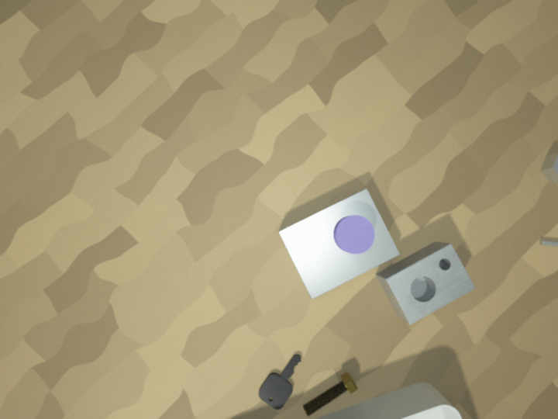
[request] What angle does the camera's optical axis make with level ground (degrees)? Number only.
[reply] 87
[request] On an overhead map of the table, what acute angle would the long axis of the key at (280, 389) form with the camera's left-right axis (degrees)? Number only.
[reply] 55
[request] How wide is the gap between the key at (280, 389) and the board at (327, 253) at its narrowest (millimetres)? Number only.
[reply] 53
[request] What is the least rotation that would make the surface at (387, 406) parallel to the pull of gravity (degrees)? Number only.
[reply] 0
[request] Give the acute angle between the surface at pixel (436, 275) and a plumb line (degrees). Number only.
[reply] 90
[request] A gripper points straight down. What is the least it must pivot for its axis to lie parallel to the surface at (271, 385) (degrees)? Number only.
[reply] 90
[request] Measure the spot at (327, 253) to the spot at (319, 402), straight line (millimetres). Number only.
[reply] 127
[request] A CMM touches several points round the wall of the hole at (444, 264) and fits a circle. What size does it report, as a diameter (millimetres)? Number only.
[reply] 10
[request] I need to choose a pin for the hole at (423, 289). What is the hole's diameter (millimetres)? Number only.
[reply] 21
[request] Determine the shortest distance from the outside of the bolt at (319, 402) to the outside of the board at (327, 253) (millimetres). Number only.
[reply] 71
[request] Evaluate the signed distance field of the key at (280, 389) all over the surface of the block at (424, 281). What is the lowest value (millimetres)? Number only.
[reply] 94
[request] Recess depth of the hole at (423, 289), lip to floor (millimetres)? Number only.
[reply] 16
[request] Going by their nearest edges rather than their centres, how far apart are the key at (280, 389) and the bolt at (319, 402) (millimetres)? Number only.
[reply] 13
